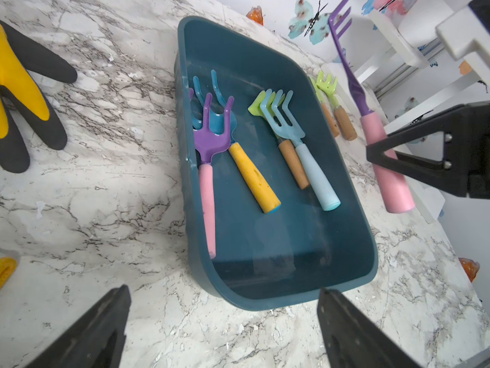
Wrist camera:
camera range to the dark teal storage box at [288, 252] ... 29.9 cm
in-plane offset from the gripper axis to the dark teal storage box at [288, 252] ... 8.6 cm right and 13.9 cm down
